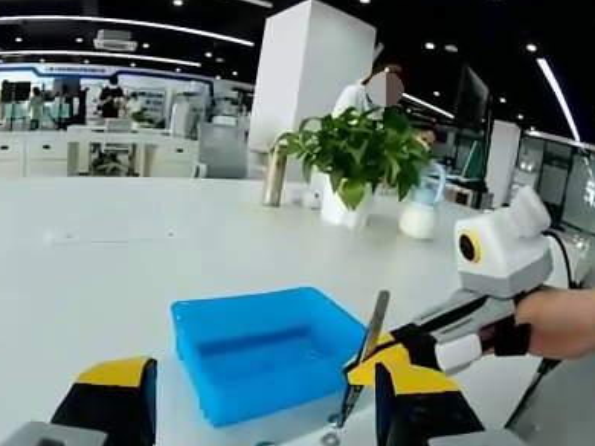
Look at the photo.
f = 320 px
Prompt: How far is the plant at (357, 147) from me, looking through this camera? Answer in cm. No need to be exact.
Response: 71 cm

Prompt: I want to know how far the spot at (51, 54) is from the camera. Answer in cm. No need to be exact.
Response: 359 cm

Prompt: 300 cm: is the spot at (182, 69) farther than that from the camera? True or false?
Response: true

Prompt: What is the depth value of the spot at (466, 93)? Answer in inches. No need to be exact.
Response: 63 in

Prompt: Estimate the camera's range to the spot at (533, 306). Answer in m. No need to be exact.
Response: 0.18 m

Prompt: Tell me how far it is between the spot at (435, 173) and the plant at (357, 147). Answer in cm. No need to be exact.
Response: 26 cm

